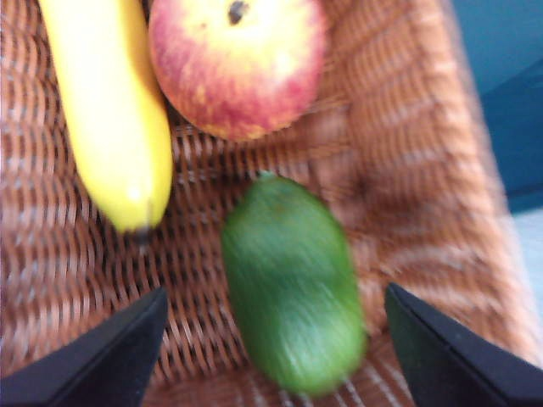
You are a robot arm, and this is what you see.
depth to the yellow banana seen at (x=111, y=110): 0.152 metres
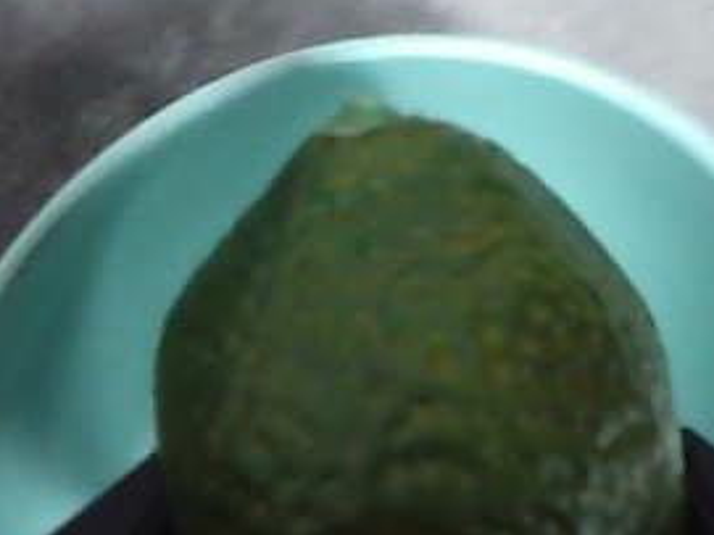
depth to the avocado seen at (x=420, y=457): 0.084 metres
